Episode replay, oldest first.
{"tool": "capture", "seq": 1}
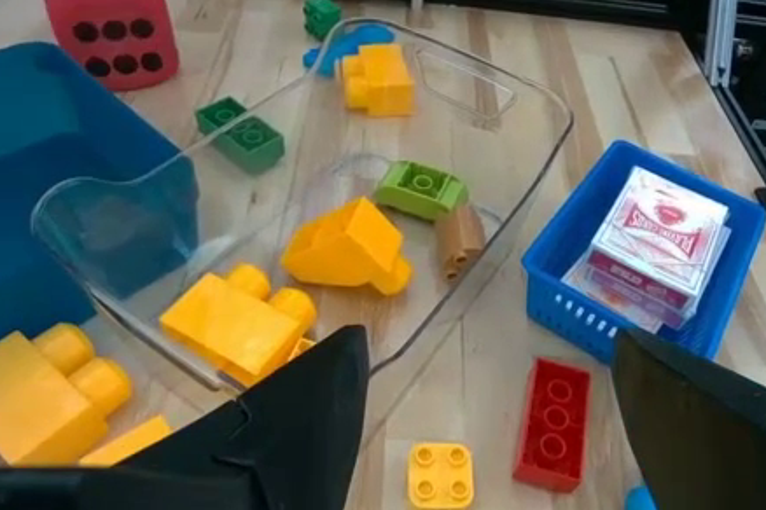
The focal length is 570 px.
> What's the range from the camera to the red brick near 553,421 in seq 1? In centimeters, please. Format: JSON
{"answer_cm": 30.4}
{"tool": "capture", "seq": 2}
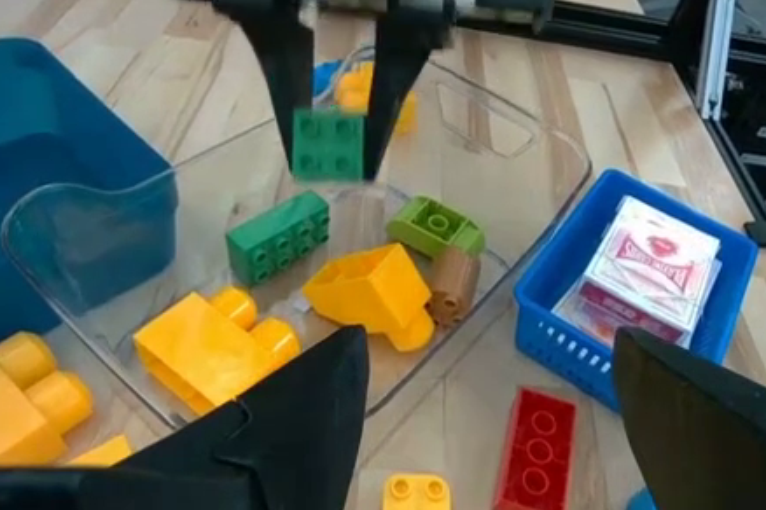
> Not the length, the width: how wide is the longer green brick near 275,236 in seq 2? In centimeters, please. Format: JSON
{"answer_cm": 3.8}
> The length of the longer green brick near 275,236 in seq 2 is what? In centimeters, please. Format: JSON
{"answer_cm": 6.9}
